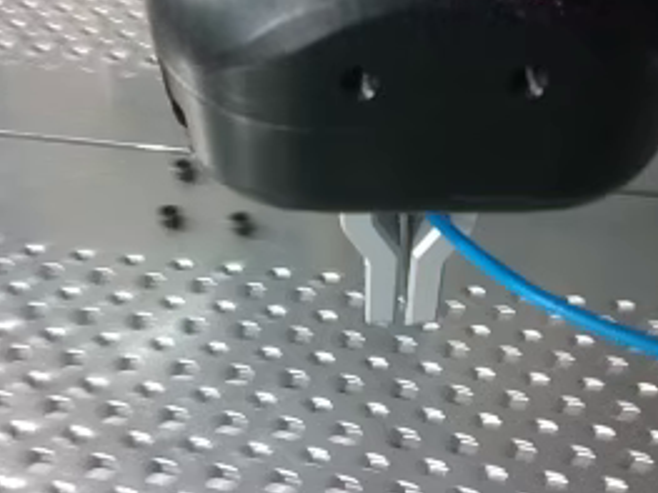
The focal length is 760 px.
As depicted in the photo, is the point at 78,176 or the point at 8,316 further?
the point at 78,176

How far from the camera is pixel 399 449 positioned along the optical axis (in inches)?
10.18

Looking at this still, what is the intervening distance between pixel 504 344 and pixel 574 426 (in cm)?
4.0

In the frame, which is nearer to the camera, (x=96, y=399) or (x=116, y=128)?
(x=96, y=399)

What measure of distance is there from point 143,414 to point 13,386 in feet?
0.156

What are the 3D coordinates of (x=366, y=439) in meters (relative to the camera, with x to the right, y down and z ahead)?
(0.013, 0.067, 0.260)

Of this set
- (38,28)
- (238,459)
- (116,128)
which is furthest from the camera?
(38,28)

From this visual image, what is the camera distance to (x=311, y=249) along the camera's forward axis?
32.0cm

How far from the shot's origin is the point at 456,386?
27.7cm

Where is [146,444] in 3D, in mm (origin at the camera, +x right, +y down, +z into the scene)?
(-61, 67, 256)

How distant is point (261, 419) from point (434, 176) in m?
0.192

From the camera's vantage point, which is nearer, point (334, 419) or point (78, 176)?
point (334, 419)

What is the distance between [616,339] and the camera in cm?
28.9

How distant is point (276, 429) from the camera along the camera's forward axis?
26.2cm

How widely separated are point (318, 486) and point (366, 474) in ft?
0.054

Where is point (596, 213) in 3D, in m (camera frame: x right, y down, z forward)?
(0.121, -0.015, 0.342)

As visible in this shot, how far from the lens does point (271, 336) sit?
288 mm

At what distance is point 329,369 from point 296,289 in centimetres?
4.0

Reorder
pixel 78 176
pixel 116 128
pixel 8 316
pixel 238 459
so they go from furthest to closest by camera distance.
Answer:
pixel 116 128, pixel 78 176, pixel 8 316, pixel 238 459

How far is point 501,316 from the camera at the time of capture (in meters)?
0.304

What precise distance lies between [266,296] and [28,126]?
15.3 cm

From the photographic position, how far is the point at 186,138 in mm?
363

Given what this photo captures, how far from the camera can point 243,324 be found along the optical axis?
29.2 centimetres
